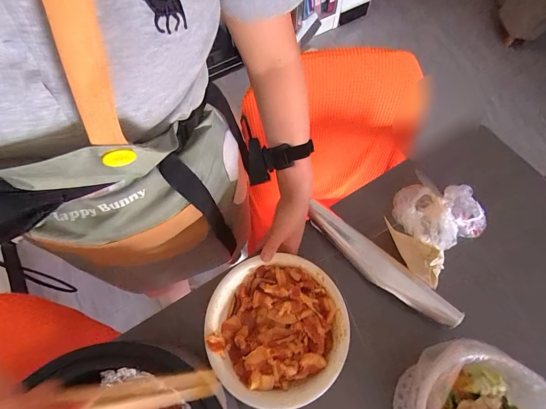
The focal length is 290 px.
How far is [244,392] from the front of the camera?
38.7 centimetres

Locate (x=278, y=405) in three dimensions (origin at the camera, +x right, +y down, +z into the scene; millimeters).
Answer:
(7, 264, 384)

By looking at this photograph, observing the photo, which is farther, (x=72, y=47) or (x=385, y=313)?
(x=385, y=313)

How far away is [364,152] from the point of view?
0.710 meters

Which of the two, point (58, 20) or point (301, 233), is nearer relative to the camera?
point (58, 20)

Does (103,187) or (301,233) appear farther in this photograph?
(301,233)

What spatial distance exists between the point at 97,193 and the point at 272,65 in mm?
270

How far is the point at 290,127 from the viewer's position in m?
0.423

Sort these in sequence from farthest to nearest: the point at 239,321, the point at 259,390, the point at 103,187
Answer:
the point at 239,321 → the point at 259,390 → the point at 103,187

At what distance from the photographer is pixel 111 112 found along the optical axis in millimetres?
193

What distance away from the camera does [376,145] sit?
26.74 inches

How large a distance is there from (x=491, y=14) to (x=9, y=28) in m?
2.509

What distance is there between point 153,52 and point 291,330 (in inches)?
15.62

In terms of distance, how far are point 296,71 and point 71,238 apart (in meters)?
0.355

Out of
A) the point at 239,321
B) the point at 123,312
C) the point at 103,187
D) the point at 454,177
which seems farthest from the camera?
the point at 123,312

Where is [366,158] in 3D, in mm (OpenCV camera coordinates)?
(231, -113, 724)

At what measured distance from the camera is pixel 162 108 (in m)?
0.253

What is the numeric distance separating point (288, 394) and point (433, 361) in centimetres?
19.1

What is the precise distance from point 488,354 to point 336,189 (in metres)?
0.539

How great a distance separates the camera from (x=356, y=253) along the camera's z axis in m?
0.517

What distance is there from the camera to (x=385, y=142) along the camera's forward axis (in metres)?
0.661

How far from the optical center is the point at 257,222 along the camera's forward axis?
0.814 meters

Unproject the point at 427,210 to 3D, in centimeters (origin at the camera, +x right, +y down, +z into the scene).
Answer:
(28.2, 1.1, 53.3)
